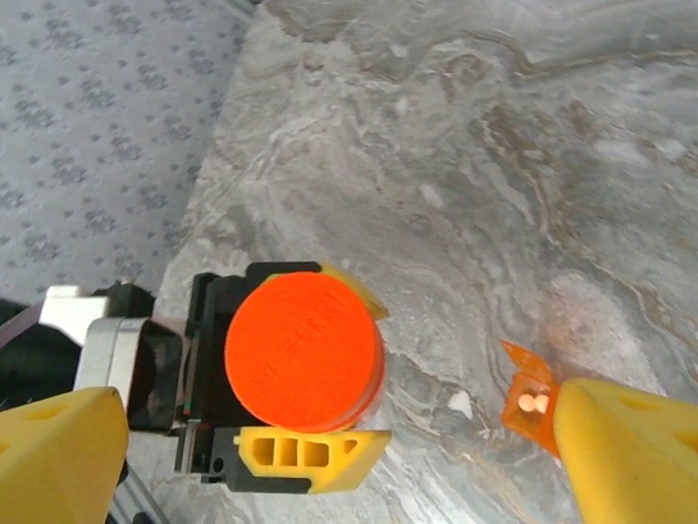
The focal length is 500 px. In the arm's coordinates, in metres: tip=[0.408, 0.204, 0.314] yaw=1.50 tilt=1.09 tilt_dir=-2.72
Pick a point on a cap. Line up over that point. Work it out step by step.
Cap: at (304, 351)
Where the gripper would land: (678, 436)
Gap right in the image ~ -0.049 m
Gap up in the image ~ 0.022 m
Image right, in the arm's axes = (cos(yaw), sin(yaw)) = (cos(1.50), sin(1.50)) = (0.071, 0.997)
Image up, in the arm's axes = (-sin(yaw), cos(yaw)) = (-0.997, 0.071)
Move = gap right * image right + gap up * image up = -0.049 * (0.071, 0.997) + 0.022 * (-0.997, 0.071) = (-0.025, -0.047) m
Target = tip + move = (0.408, 0.204) + (-0.025, -0.047) = (0.383, 0.157) m
Length of the move = sqrt((-0.025)**2 + (-0.047)**2) = 0.053 m
Lined up already (within 0.02 m)? 0.053 >= 0.02, so no
